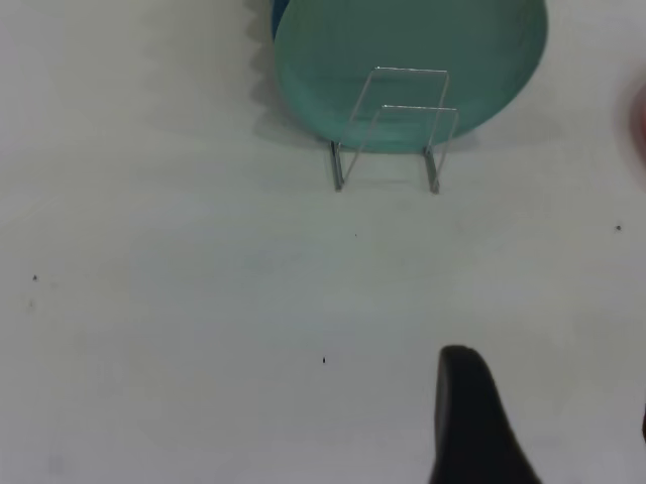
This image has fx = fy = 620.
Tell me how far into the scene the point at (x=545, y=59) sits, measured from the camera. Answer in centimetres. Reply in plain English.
The camera sees the point at (x=545, y=59) at a depth of 62.4 centimetres.
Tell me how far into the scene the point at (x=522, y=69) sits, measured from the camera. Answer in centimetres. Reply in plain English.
The camera sees the point at (x=522, y=69) at a depth of 47.3 centimetres.
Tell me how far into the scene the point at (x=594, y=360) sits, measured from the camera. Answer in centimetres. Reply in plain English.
The camera sees the point at (x=594, y=360) at a depth of 48.1 centimetres.
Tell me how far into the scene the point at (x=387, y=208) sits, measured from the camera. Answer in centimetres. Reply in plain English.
The camera sees the point at (x=387, y=208) at a depth of 51.8 centimetres.
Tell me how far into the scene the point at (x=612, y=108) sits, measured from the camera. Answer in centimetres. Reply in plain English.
The camera sees the point at (x=612, y=108) at a depth of 60.6 centimetres.
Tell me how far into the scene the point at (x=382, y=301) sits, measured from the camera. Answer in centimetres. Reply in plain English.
The camera sees the point at (x=382, y=301) at a depth of 47.8 centimetres.
